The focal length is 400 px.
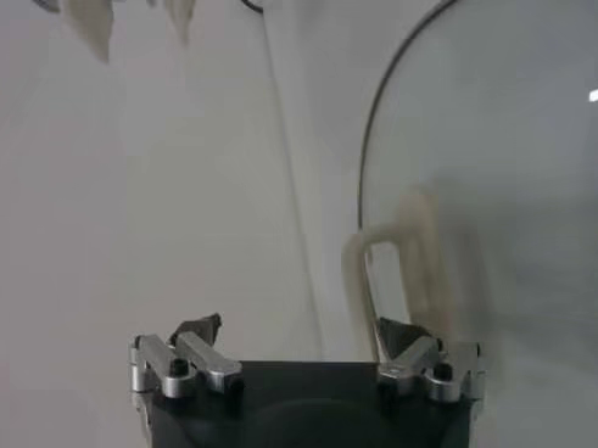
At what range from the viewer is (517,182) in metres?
0.19

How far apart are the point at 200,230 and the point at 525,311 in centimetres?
45.0

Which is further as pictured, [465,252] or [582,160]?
[465,252]

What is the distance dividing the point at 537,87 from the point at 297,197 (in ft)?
1.39

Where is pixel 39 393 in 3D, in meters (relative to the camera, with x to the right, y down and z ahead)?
(-0.347, 0.227, 0.517)

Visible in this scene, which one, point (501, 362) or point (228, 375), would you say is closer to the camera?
point (228, 375)

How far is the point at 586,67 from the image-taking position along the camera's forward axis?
14.8cm

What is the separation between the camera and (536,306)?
0.622 feet

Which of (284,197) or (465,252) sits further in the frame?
(284,197)

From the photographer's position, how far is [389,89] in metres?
0.28

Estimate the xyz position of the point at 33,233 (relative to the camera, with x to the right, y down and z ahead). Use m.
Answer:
(-0.361, 0.012, 0.528)

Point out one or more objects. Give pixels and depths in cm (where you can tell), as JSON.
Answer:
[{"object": "handle", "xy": [357, 283]}, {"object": "cover", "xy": [526, 207], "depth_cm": 18.4}]

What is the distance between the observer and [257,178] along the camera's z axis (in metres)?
0.59

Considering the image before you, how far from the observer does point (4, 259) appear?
0.52 m

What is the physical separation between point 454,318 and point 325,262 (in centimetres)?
24.0

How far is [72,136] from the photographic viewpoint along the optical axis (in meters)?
0.54

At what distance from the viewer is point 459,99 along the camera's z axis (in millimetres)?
212

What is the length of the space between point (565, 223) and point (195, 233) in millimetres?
476
